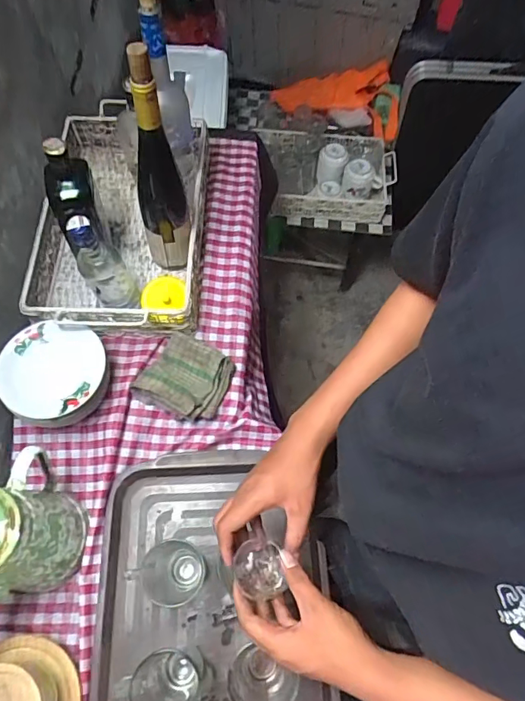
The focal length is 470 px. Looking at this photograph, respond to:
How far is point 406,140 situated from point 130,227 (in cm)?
88.4

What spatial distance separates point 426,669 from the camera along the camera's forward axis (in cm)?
38.7

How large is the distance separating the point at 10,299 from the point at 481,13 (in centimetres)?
140.9

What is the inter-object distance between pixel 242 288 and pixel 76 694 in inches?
23.87

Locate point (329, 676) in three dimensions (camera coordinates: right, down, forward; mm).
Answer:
(57, 278, 401)

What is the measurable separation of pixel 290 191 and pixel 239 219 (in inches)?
20.52

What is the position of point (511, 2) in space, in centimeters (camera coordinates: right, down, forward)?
(67.9, -94.8, 128.6)

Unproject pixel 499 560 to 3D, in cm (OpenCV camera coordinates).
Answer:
(13.6, 12.0, 26.9)

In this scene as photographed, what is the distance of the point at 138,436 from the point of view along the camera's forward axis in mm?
710

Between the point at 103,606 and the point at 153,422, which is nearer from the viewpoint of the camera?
the point at 103,606

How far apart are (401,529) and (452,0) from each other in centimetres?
158.7

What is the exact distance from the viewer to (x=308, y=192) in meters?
1.357

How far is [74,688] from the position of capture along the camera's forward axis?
569 millimetres

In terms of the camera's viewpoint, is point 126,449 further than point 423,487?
Yes

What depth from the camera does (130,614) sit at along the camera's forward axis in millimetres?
631

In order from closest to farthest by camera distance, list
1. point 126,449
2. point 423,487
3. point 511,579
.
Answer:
point 511,579, point 423,487, point 126,449

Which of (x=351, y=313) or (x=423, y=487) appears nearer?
(x=423, y=487)

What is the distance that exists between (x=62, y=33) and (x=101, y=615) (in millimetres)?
1008

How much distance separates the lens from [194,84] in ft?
4.448

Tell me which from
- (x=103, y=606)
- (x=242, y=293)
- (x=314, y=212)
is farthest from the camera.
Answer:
(x=314, y=212)

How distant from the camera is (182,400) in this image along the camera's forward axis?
0.688 m

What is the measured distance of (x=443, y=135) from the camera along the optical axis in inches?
52.50

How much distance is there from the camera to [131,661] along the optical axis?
1.977 feet
